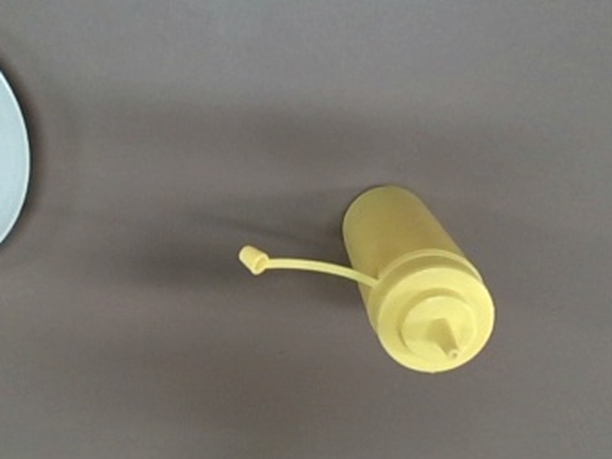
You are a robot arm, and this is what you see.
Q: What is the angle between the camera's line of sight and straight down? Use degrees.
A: 18 degrees
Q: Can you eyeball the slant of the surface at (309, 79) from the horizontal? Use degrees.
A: 0 degrees
